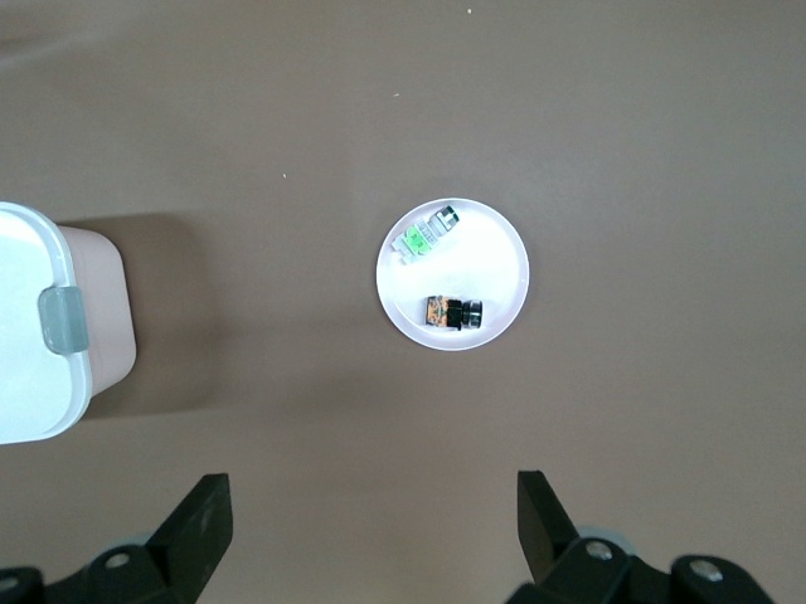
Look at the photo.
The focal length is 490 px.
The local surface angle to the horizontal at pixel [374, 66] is 0°.
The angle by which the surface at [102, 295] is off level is 80°.
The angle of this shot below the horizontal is 84°.
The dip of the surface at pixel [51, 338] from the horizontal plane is 7°.
